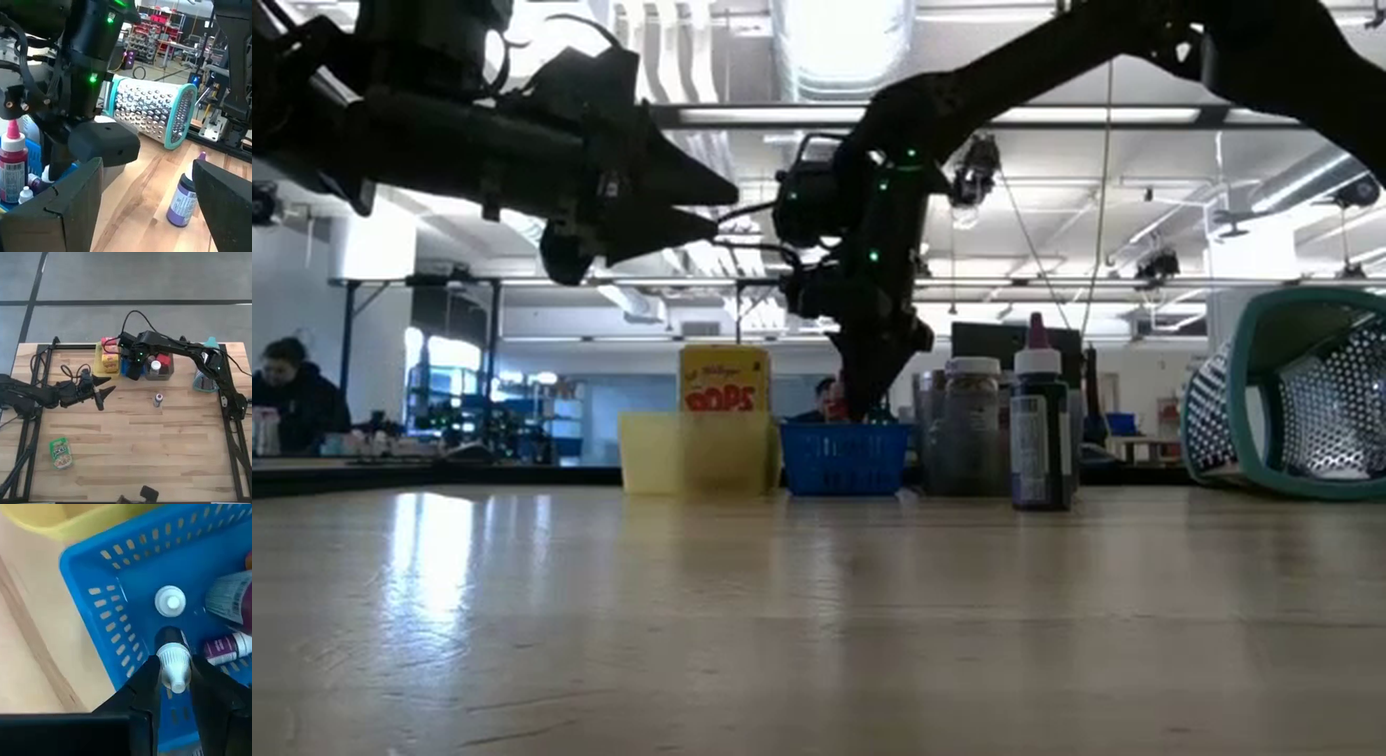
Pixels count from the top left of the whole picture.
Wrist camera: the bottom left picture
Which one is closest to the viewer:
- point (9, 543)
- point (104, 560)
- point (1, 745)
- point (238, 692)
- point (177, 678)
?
point (1, 745)

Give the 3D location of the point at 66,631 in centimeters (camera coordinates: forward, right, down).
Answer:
(17.6, -4.3, 0.1)

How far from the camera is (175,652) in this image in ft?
0.334

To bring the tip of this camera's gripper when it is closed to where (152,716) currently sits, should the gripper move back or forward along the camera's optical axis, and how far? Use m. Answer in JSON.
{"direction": "back", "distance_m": 0.041}

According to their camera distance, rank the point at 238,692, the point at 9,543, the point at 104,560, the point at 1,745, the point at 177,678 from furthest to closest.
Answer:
the point at 9,543 → the point at 104,560 → the point at 177,678 → the point at 238,692 → the point at 1,745

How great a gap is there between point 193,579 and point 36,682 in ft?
0.464

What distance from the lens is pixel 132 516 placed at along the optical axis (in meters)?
0.107

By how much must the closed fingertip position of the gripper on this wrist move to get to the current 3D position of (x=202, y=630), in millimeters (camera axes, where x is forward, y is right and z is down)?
(54, 31, -18)

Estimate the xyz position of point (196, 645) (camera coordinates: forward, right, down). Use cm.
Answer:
(16.3, 5.2, 1.1)

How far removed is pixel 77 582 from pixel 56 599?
0.069m

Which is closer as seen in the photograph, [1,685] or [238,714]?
[238,714]

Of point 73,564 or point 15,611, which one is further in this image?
point 15,611

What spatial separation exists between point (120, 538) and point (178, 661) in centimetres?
6.2

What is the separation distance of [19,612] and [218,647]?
0.473 feet

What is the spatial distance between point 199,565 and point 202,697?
10.5cm

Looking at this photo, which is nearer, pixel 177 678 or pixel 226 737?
pixel 226 737

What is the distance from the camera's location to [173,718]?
13.0 cm

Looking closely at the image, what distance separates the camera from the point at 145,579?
6.29 inches

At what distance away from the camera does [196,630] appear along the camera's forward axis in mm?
161

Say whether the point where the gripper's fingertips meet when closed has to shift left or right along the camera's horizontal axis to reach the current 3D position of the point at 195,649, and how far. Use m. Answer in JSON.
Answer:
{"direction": "right", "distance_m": 0.026}

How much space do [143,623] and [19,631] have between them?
0.304ft

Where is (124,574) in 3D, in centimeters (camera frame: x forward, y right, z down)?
(16.1, 0.0, -3.9)

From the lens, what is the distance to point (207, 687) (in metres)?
0.073

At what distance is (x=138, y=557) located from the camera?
144 mm

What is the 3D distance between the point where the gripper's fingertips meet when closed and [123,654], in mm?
36

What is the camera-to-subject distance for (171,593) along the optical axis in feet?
0.477

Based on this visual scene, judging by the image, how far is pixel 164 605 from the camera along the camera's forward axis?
5.80 inches
